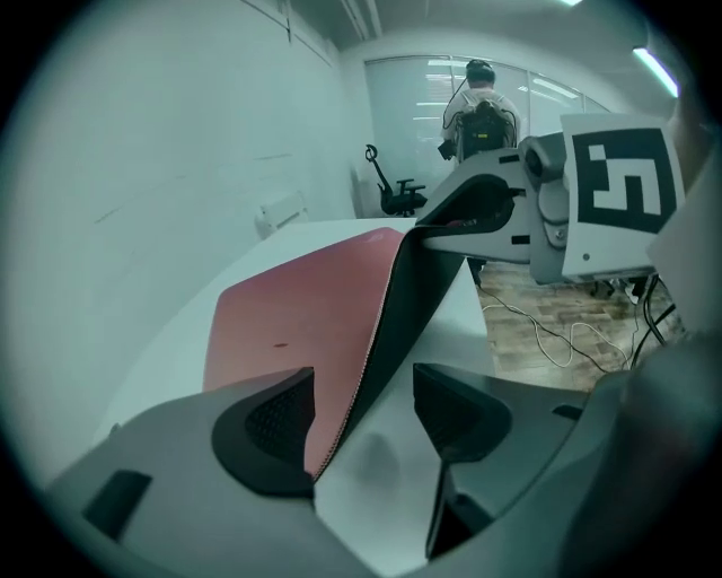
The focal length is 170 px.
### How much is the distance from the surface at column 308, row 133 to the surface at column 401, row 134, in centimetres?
150.2

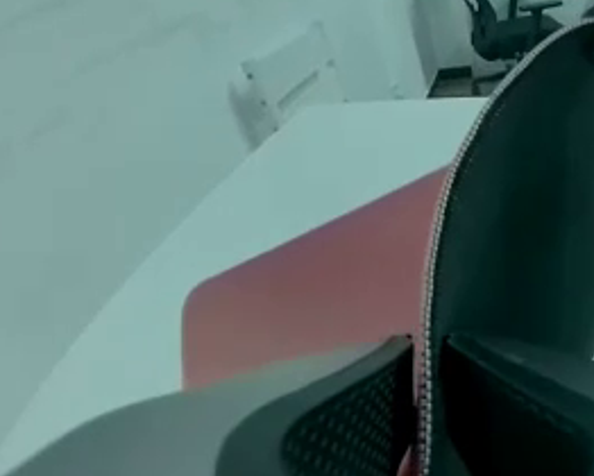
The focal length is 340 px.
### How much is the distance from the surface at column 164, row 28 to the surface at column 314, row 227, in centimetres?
49.3

